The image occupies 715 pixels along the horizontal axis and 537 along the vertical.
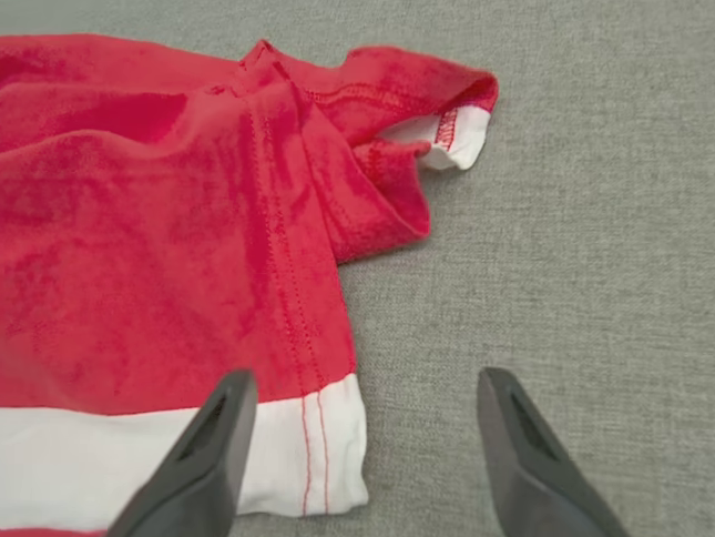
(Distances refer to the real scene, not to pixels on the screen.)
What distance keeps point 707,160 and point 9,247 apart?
0.201 meters

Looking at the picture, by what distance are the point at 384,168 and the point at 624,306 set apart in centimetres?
7.6

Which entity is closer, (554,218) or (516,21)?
(554,218)

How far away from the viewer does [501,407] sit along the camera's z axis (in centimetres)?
9.0

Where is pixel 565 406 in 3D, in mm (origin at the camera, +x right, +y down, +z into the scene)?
(51, 34, 130)

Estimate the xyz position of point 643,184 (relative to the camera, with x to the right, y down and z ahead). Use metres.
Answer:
(0.082, -0.024, 0.159)

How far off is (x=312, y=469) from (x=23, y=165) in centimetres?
11.7

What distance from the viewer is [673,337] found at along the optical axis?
0.434 ft

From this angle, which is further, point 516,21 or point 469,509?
point 516,21

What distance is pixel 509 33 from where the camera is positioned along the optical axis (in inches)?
8.45

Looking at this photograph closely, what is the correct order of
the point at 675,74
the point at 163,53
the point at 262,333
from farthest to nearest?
the point at 163,53
the point at 675,74
the point at 262,333

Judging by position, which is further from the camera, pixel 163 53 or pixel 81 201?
pixel 163 53

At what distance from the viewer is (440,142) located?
0.182m

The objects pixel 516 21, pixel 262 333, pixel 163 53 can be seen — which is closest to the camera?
pixel 262 333

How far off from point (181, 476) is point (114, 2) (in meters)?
0.347

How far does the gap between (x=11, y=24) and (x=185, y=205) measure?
31.8cm

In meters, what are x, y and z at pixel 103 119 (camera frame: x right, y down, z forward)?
(-0.082, -0.048, 0.182)

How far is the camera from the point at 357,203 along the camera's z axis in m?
0.163

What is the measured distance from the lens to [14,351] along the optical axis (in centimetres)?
15.2

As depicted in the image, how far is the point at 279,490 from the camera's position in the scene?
0.128 m

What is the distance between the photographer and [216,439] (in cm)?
8.4

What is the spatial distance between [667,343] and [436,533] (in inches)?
2.87

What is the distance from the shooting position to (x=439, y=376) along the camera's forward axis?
0.141 metres
